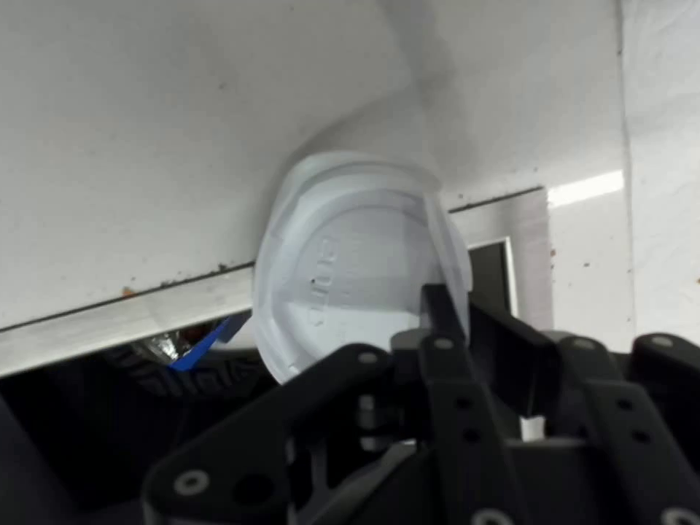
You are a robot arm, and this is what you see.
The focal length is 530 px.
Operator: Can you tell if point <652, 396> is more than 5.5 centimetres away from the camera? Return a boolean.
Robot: True
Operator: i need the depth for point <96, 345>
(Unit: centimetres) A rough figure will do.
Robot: Roughly 19 centimetres
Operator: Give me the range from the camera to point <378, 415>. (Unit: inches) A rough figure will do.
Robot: Roughly 5 inches
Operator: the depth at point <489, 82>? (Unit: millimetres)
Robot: Roughly 175 millimetres
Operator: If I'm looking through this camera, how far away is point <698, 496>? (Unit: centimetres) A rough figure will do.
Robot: Roughly 7 centimetres
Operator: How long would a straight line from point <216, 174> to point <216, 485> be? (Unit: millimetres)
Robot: Roughly 113 millimetres
